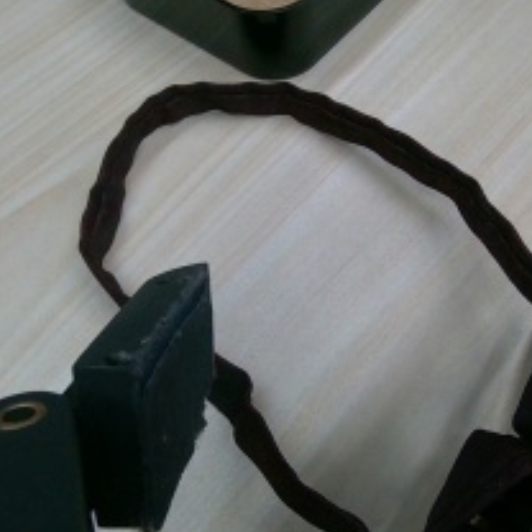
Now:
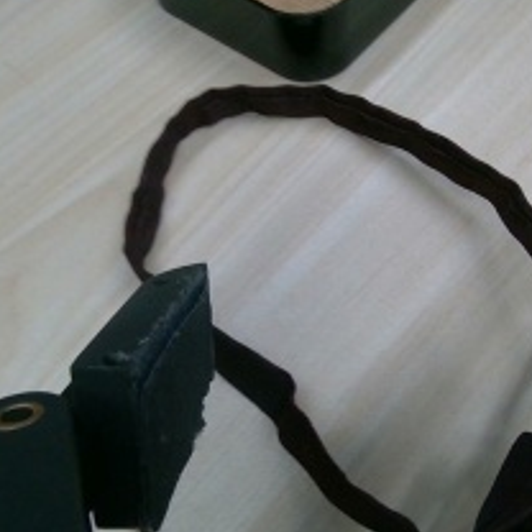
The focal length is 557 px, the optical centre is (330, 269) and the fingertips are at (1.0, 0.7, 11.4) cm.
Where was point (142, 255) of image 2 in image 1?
[101, 254]
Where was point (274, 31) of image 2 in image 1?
[239, 29]
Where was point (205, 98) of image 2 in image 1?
[167, 95]
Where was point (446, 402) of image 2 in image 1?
[406, 401]
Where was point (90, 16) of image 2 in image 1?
[54, 13]
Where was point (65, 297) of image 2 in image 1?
[20, 297]
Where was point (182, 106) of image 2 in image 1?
[143, 103]
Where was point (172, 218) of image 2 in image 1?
[132, 216]
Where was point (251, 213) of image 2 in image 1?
[213, 211]
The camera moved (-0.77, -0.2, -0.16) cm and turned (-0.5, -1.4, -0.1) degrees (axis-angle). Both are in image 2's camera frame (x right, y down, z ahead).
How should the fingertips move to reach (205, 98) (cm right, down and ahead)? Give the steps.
Same point in image 1: (167, 95)
Lens distortion: small
With the camera's turn undone = (167, 95) rotated by (0.5, 1.4, 0.1) degrees = (182, 91)
Disparity in x = 182 - 205 = -23 px
Pixels from centre = 182 - 330 = -148 px
Depth = (focal length × move right - pixels from centre × move ahead) / disparity = (557 × (-0.77) - (-148) × (-0.16)) / (-23) = (-428.89 - 23.68) / (-23) = -452.57 / (-23) = 19.7 cm
Right of the camera = (x - centre x) × depth / focal length = (205 - 330) × 19.7 / 557 = -4.4 cm
Down from the camera = (y - centre y) × depth / focal length = (98 - 269) × 19.7 / 557 = -6.0 cm
Offset = (right, down, depth) - fingertips = (-4.4, -6.0, 19.7) - (1.0, 0.7, 11.4) = (-5.4, -6.7, 8.3) cm
Would the fingertips close on that exact spot? no
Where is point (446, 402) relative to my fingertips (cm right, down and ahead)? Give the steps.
Same point in image 1: (406, 401)
Lens distortion: small
With the camera's turn undone = (406, 401) rotated by (0.5, 1.4, 0.1) degrees = (420, 396)
Disparity in x = 420 - 446 = -26 px
Pixels from centre = 420 - 330 = 90 px
Depth = (focal length × move right - pixels from centre × move ahead) / disparity = (557 × (-0.77) - 90 × (-0.16)) / (-26) = (-428.89 - (-14.4)) / (-26) = -414.49 / (-26) = 15.9 cm
Right of the camera = (x - centre x) × depth / focal length = (446 - 330) × 15.9 / 557 = 3.3 cm
Down from the camera = (y - centre y) × depth / focal length = (402 - 269) × 15.9 / 557 = 3.8 cm
Offset = (right, down, depth) - fingertips = (3.3, 3.8, 15.9) - (1.0, 0.7, 11.4) = (2.3, 3.1, 4.5) cm
Would the fingertips close on that exact spot? no
